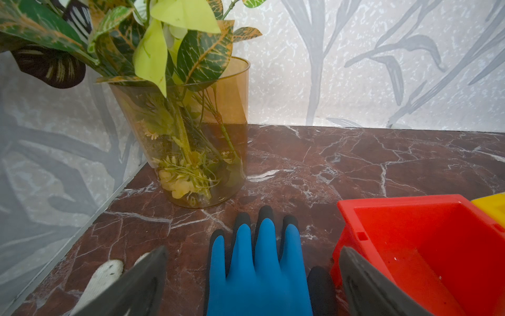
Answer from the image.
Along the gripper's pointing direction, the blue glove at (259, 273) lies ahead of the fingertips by 4.1 cm.
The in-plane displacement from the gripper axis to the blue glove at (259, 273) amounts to 0.8 cm to the right and 8.2 cm down.
